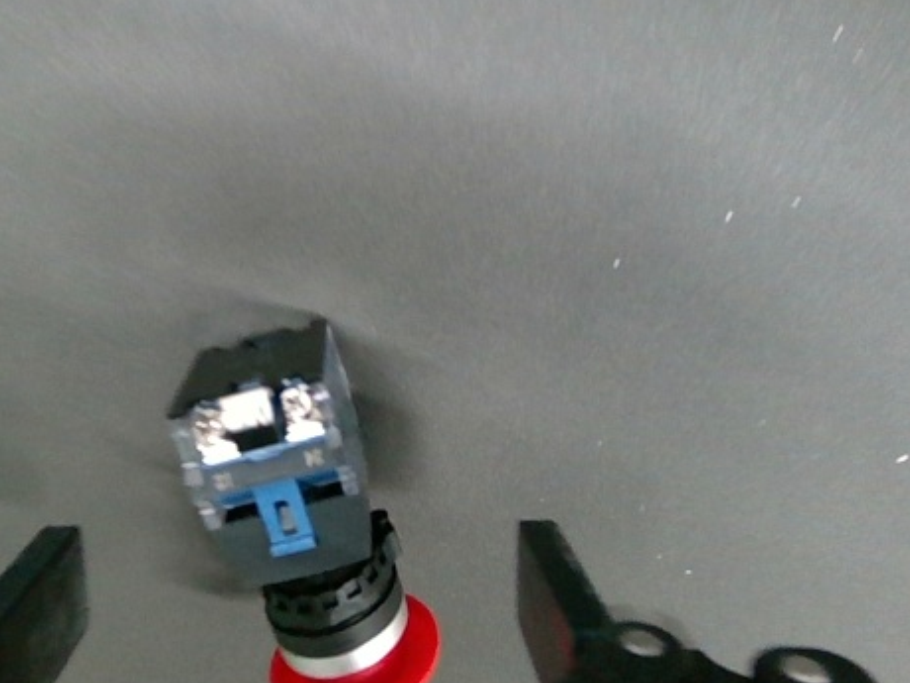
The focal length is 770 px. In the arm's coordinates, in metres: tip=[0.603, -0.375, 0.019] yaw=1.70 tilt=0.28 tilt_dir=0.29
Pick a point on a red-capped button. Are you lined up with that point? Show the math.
Red-capped button: at (309, 545)
Spot straight below the gripper: (304, 575)
Offset right in the image: about 0.002 m
Offset up in the image: about 0.019 m
Image right, in the arm's axes = (cos(yaw), sin(yaw)) = (cos(1.70), sin(1.70)) = (-0.129, 0.992)
Image up, in the arm's axes = (-sin(yaw), cos(yaw)) = (-0.992, -0.129)
Move = offset right * image right + offset up * image up = 0.002 * (-0.129, 0.992) + 0.019 * (-0.992, -0.129) = (-0.019, 0.000) m
New position = tip + move = (0.603, -0.375) + (-0.019, 0.000) = (0.584, -0.375) m
Distance to move = sqrt((-0.019)^2 + 0.000^2) = 0.019 m
Lined up (within 0.02 m)? 0.019 < 0.02, so yes
